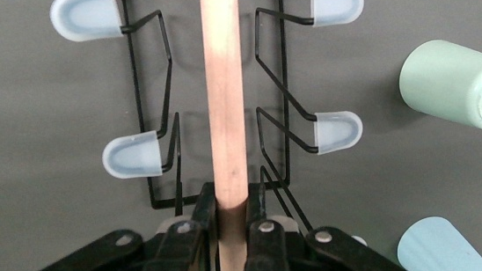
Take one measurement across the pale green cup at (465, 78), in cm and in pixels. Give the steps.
True size ≈ 6.3 cm
Edge pixels: (453, 120), (474, 50)
Size in the image = sqrt((474 - 453)^2 + (120 - 50)^2) = 73 px
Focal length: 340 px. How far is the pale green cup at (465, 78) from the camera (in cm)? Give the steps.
Depth = focal length * true size / size in the image = 340 * 6.3 / 73 = 29.3 cm
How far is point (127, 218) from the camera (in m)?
0.324
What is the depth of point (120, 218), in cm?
32.3
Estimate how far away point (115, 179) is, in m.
0.313
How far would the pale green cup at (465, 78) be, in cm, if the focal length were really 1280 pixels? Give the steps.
Depth = focal length * true size / size in the image = 1280 * 6.3 / 73 = 110.5 cm
